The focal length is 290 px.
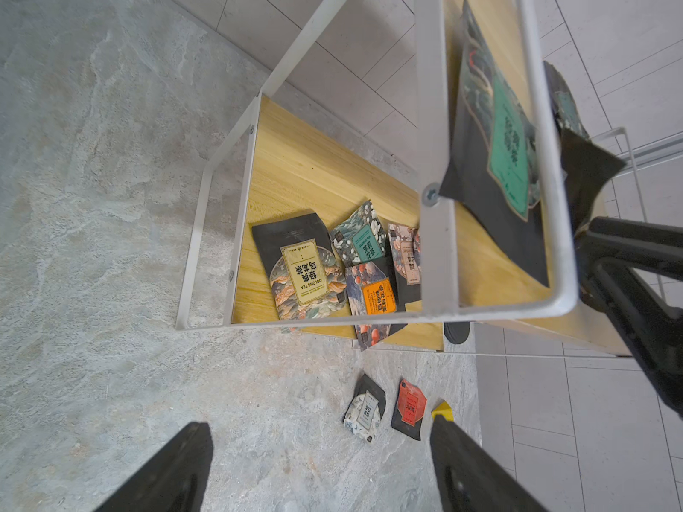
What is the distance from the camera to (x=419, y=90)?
10.7 centimetres

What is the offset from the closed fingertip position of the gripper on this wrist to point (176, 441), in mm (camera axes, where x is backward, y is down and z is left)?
(16, -5, 41)

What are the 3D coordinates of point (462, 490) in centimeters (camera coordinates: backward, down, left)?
(-7.5, 5.8, -3.2)

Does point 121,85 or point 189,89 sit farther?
point 189,89

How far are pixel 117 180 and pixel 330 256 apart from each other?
0.253 meters

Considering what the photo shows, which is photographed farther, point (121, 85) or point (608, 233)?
point (121, 85)

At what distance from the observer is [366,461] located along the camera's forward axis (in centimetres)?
45.6

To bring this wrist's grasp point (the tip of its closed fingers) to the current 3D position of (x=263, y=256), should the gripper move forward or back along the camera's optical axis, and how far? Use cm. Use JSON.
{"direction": "forward", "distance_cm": 13.7}

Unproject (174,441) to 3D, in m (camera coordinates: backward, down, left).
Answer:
(-0.076, 0.049, 0.048)

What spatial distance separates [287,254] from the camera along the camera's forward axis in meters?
0.241

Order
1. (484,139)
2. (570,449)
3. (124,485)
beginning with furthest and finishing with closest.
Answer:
(570,449) > (484,139) > (124,485)

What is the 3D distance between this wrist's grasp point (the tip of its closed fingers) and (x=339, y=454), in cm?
40.4

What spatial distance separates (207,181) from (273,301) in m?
0.227

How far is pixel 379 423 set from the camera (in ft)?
1.609

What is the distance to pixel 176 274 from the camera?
32.6 centimetres

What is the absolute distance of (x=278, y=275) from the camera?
0.234 m

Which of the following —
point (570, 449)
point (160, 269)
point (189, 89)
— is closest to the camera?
point (160, 269)

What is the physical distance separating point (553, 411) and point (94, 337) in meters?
0.860

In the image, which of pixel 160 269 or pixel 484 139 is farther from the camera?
pixel 160 269

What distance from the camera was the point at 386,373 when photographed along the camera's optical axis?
524 mm

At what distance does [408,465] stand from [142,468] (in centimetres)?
57.2

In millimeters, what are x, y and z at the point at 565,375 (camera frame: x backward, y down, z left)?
(-663, 251, -499)

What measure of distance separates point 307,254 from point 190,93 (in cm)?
29.5

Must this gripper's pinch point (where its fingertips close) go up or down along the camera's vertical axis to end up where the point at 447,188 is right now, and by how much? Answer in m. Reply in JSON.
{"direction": "up", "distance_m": 0.074}

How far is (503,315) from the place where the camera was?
7.5cm

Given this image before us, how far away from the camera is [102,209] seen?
29.0 cm

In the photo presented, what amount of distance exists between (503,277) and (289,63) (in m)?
0.224
